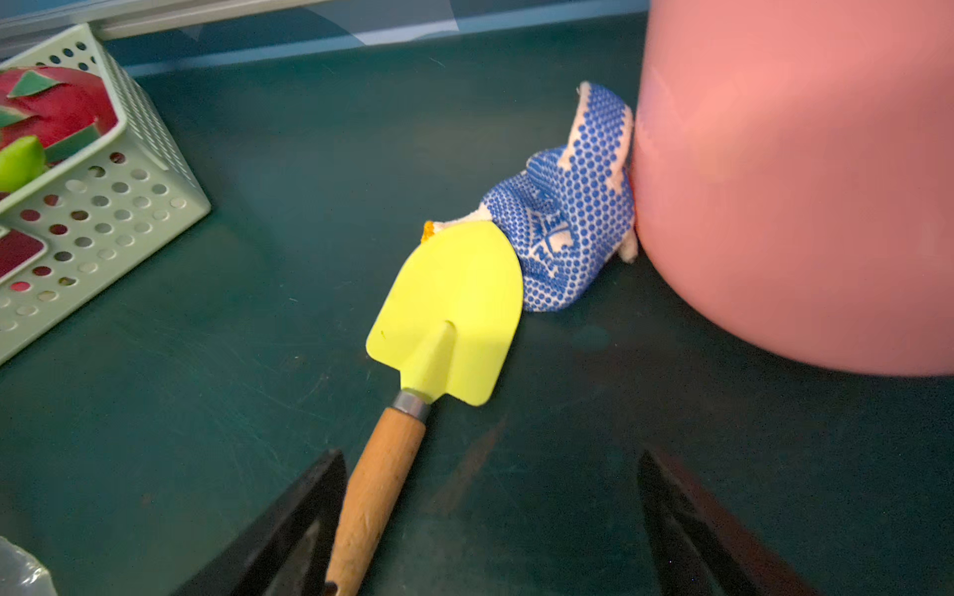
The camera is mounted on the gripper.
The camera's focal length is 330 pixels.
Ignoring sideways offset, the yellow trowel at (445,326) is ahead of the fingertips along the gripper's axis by 9.1 cm.
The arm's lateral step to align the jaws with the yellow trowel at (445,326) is 2.3 cm left.
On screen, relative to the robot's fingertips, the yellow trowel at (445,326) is higher.
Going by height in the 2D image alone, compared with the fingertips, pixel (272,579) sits lower.
